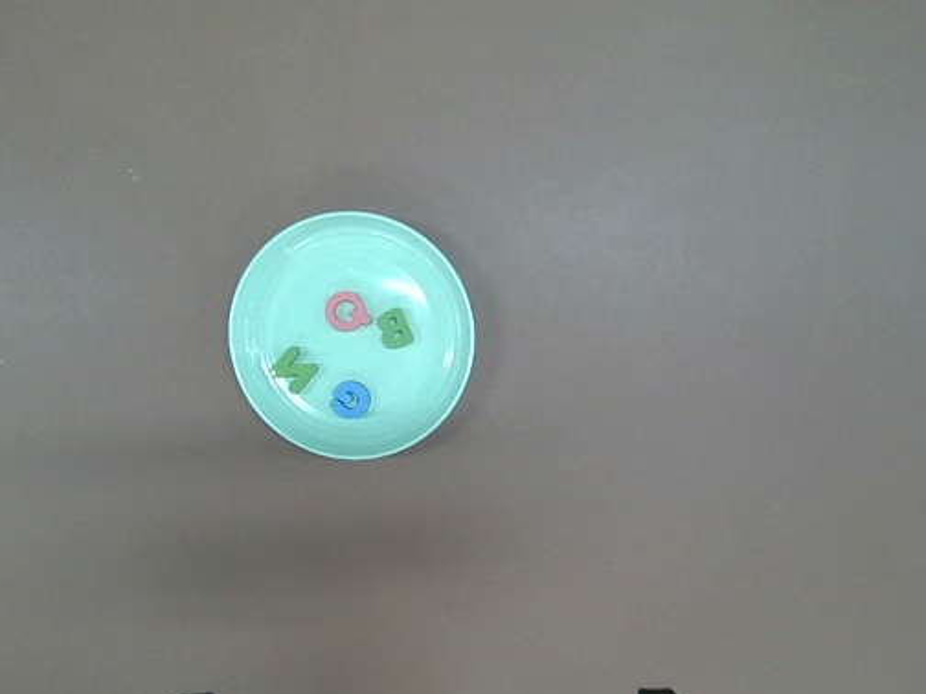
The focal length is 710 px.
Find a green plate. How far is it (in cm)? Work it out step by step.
Pixel: (350, 316)
Edges: (351, 212), (351, 459)
Size in the image = 459 - 212 = 247 px
True size ≈ 19.8 cm
Depth = focal length × true size / size in the image = 710 × 19.8 / 247 = 56.9 cm
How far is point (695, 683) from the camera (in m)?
0.646
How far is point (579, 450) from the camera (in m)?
0.610
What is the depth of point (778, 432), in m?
0.604
